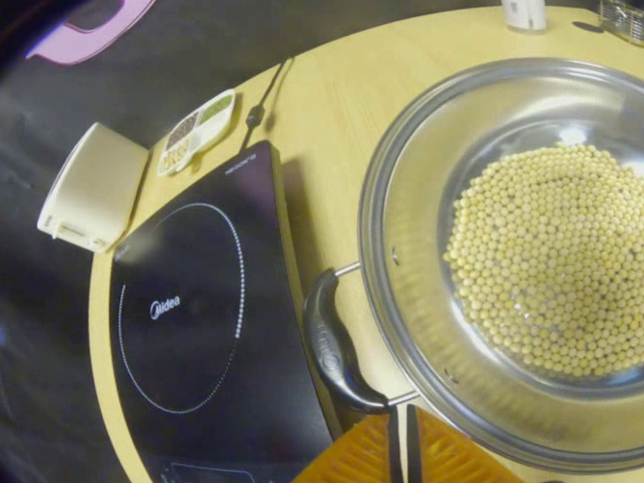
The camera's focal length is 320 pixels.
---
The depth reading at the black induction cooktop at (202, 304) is 22.6 centimetres.
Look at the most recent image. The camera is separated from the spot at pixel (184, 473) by 18.1 centimetres.
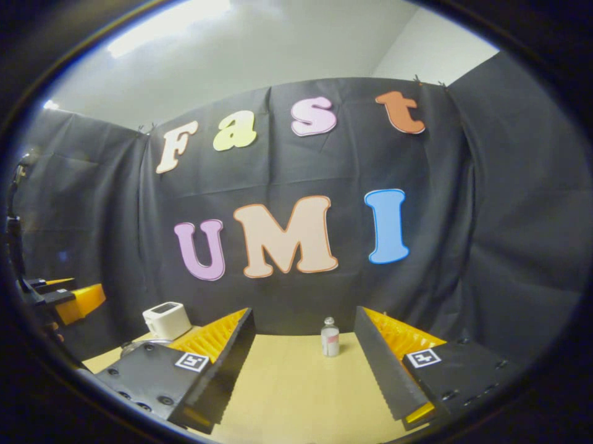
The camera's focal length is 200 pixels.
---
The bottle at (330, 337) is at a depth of 50.5 centimetres.
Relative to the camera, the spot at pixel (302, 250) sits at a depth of 67.1 centimetres.
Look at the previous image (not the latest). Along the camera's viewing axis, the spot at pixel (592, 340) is 12.6 centimetres out.
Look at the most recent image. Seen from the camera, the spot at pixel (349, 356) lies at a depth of 51.3 centimetres.
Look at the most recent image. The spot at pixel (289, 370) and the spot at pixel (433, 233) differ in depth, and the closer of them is the spot at pixel (289, 370).
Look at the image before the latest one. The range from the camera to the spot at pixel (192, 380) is 20.4 centimetres.
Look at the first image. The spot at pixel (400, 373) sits 19.1 centimetres from the camera.
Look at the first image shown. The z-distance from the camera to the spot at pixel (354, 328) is 22.0 centimetres.
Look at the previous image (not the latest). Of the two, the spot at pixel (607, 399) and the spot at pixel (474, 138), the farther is the spot at pixel (474, 138).
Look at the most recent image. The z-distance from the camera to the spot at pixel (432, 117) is 58.3 centimetres.
